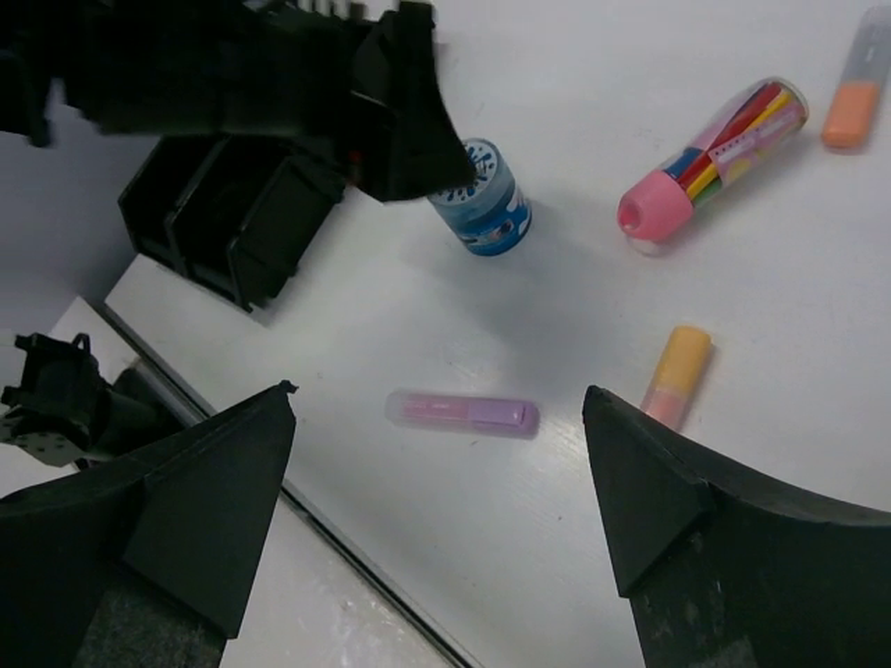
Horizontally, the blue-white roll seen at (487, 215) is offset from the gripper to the right.
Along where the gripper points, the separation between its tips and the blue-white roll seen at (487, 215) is 0.245 m.
